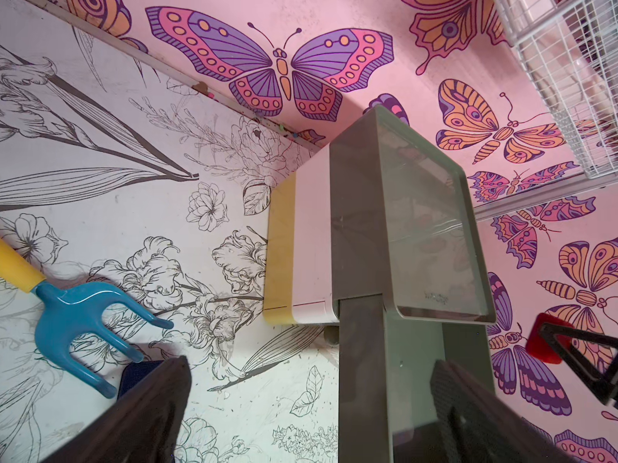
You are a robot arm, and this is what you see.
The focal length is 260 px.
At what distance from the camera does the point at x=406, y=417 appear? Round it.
11 inches.

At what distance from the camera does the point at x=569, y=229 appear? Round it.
25 inches.

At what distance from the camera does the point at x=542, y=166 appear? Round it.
24 inches.

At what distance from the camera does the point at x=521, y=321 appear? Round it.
27 inches.

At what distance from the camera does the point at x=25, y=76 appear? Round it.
11 inches.

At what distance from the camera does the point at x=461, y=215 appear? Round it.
14 inches.

